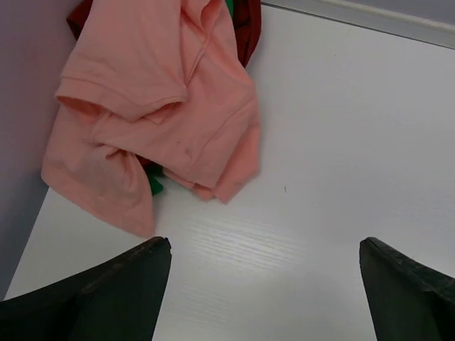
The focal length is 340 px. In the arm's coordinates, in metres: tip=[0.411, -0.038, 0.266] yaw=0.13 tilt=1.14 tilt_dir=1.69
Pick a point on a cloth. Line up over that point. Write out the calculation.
Cloth: pixel (133, 102)
Going straight down, the gripper lands at: (271, 274)
Gap right in the picture ≈ -0.136 m
Gap up in the picture ≈ 0.164 m
Picture right, in the arm's axes = (cos(yaw), sin(yaw)) = (cos(0.13), sin(0.13)) = (0.992, 0.130)
Picture up, in the arm's axes = (-sin(yaw), cos(yaw)) = (-0.130, 0.992)
Move = gap right * picture right + gap up * picture up = -0.136 * (0.992, 0.130) + 0.164 * (-0.130, 0.992) = (-0.156, 0.145) m
Target = tip + move = (0.411, -0.038) + (-0.156, 0.145) = (0.255, 0.107) m
Distance to move = sqrt((-0.156)^2 + 0.145^2) = 0.213 m
Lined up before moving (within 0.02 m)? 0.213 >= 0.02, so no
